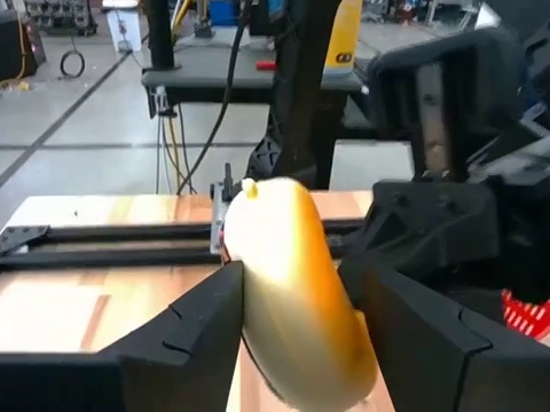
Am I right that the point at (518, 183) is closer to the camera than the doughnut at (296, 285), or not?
no
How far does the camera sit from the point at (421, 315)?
The estimated depth of the point at (421, 315) from the camera is 7.3 centimetres.
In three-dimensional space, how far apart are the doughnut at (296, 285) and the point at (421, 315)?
The vector from the doughnut at (296, 285) to the point at (421, 315) has a length of 3.0 centimetres.
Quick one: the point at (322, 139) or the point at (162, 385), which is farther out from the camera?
Comparing the point at (162, 385) with the point at (322, 139), the object at greater depth is the point at (322, 139).
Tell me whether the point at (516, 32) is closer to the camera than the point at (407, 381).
no
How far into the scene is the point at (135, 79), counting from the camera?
The point at (135, 79) is at a depth of 395.9 centimetres.
